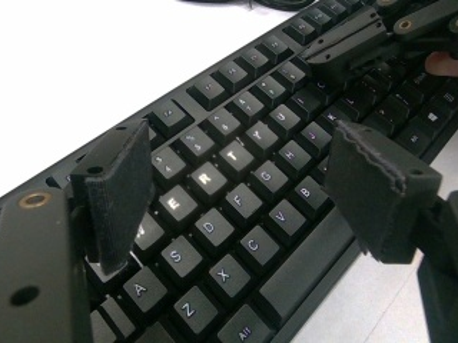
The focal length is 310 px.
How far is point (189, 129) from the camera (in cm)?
16.1
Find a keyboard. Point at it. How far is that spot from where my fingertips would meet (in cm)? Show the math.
Where the fingertips would meet: at (232, 158), depth ≈ 10.8 cm
Keyboard: at (245, 247), depth ≈ 13.4 cm
Ahead = object depth − fingertip depth = 13.4 − 10.8 = 2.6 cm
Right of the fingertips ≈ 0.7 cm
Down from the fingertips ≈ 3.8 cm
Straight-line distance = √(ahead² + right² + down²) = √(2.6² + 0.7² + 3.8²) = 4.7 cm
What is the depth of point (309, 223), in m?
0.147
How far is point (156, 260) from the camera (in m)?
0.130
